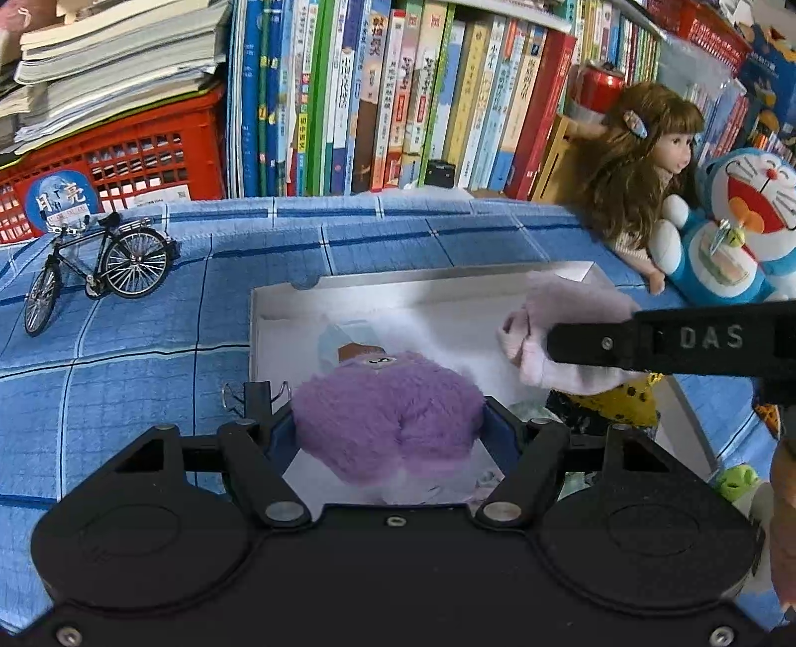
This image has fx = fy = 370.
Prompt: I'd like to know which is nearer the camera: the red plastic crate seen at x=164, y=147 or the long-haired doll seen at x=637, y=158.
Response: Should be the red plastic crate.

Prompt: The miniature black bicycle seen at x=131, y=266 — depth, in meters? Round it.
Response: 0.27 meters from the camera.

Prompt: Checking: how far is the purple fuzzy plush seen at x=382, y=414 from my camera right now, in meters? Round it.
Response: It's about 0.12 meters away.

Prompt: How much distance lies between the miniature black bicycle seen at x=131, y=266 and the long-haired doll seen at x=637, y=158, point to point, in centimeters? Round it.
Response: About 54 centimeters apart.

